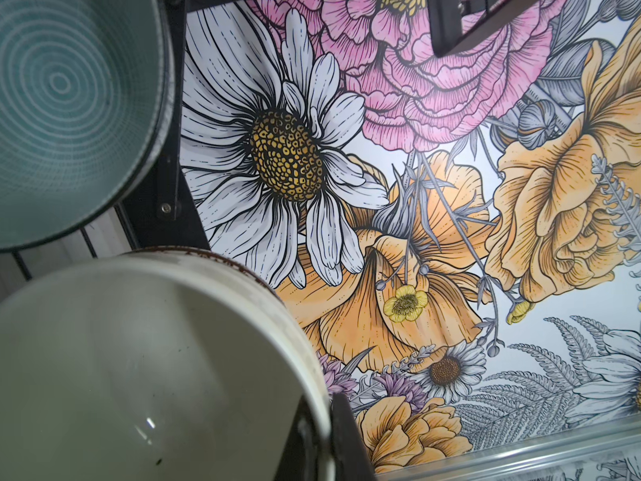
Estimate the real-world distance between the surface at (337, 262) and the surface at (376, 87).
20.4 cm or so.

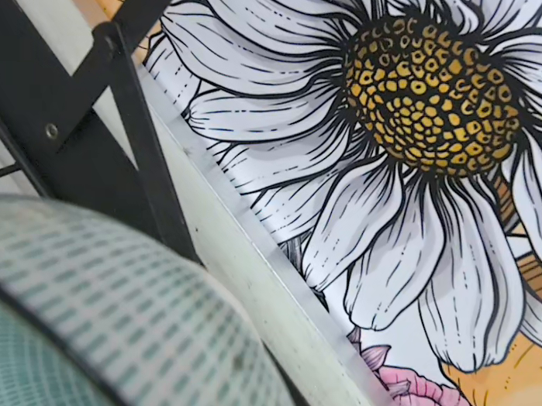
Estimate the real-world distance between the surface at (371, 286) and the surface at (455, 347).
6.3 cm or so.

